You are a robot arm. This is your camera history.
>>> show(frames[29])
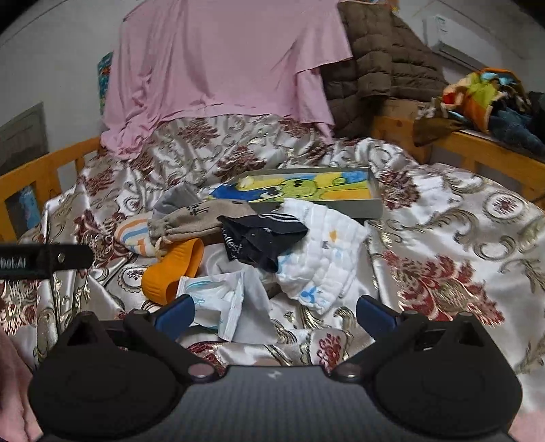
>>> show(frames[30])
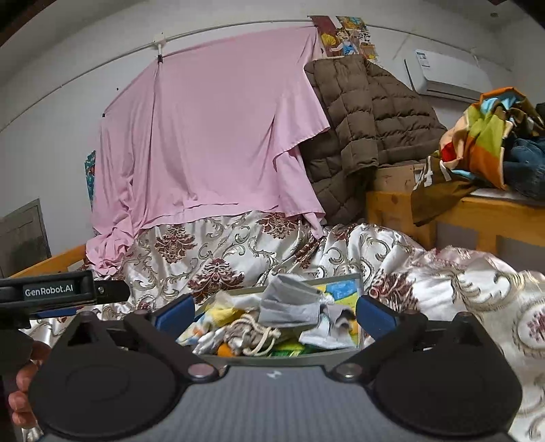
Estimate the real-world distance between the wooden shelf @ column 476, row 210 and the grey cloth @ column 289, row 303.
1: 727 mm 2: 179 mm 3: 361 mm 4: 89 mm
3

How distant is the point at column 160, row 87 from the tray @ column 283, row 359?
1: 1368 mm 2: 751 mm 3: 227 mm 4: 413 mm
1

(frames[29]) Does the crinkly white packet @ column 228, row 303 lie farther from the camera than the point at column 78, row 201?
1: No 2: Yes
1

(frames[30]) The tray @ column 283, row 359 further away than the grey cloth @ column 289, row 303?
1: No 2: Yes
1

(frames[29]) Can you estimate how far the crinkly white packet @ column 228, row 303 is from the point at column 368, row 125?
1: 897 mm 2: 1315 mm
1

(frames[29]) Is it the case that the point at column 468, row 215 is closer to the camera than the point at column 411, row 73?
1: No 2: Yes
2

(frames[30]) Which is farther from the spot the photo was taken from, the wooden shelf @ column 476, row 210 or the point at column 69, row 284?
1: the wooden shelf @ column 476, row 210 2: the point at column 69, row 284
1

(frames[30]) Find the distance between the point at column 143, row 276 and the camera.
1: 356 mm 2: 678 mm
2

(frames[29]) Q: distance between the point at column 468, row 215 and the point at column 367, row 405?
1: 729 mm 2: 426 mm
2

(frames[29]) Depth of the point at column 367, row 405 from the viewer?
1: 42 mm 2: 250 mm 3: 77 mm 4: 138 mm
1

